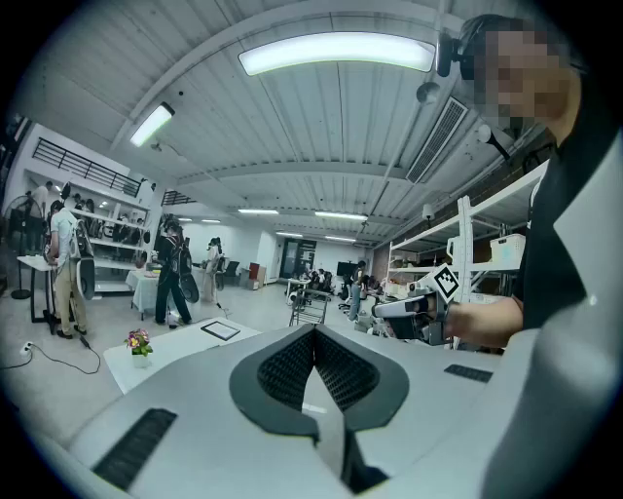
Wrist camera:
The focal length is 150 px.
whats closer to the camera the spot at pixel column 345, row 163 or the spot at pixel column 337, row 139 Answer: spot at pixel column 337, row 139
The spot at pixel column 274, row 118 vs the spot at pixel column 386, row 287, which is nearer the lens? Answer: spot at pixel column 274, row 118
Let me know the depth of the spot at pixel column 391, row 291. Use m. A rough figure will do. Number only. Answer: 2.3
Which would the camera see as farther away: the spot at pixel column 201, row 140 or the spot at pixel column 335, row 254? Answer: spot at pixel column 335, row 254
